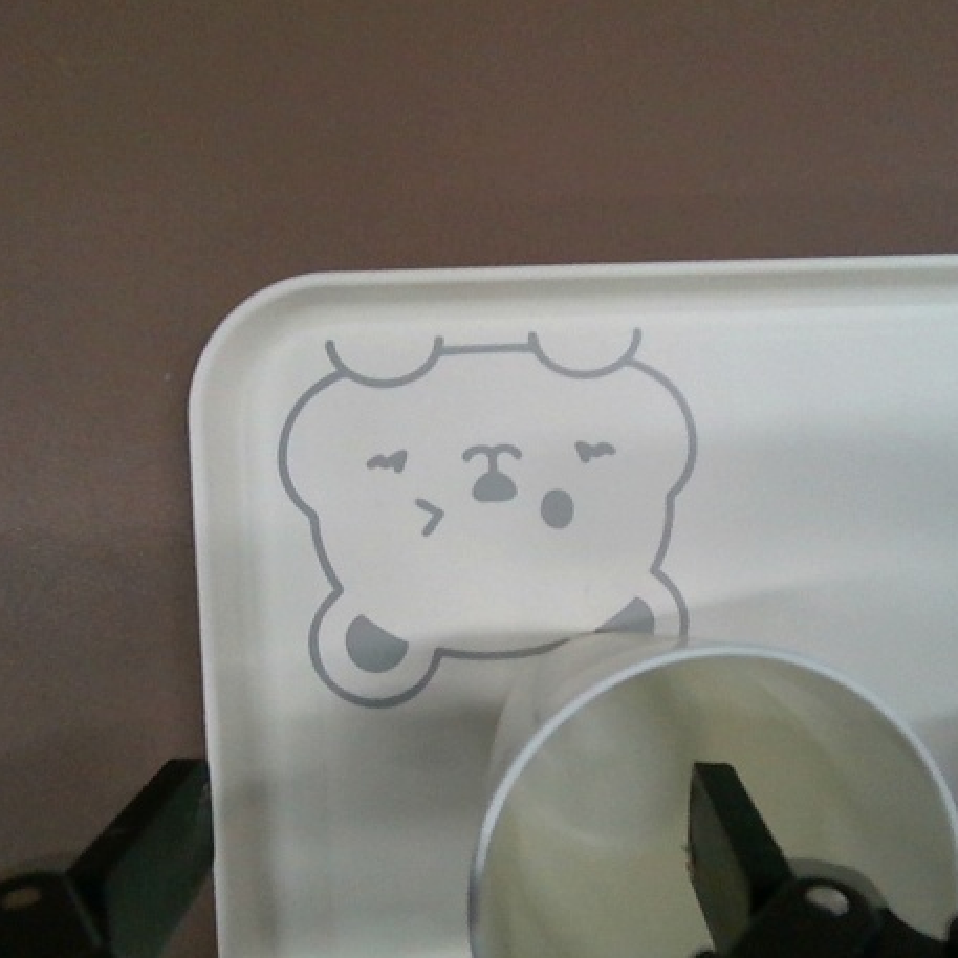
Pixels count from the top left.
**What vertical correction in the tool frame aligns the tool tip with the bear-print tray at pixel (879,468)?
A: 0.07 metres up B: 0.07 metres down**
A

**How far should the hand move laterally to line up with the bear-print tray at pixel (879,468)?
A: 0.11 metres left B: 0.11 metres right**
B

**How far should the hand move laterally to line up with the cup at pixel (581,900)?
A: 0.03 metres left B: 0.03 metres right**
B

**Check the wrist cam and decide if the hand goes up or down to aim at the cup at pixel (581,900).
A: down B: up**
A

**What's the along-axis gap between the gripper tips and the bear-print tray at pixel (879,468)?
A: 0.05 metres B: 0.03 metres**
A

